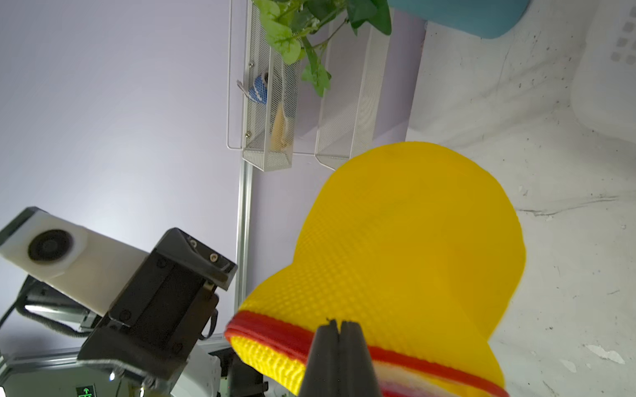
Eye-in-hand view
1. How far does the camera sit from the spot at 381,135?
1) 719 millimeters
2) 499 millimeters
1
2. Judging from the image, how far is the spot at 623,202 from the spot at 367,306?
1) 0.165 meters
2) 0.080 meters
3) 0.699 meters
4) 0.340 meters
4
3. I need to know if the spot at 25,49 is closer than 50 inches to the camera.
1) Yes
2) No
1
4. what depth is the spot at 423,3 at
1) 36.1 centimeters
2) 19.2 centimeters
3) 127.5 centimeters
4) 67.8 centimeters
1
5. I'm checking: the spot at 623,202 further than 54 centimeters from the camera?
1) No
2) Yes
1
